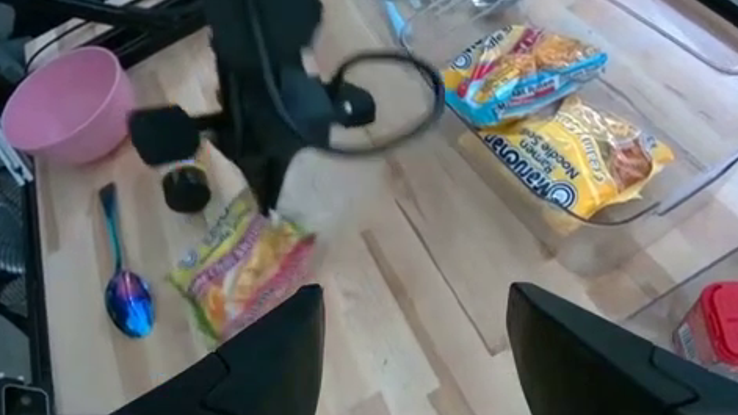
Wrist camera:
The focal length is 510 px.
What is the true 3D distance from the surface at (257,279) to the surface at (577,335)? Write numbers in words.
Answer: Thirty-seven centimetres.
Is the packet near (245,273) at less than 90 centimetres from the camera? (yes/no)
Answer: Yes.
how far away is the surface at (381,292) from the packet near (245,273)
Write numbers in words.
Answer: Twelve centimetres.
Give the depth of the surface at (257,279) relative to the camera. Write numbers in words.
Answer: Forty-three centimetres.
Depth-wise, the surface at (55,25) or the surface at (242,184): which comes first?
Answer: The surface at (242,184).
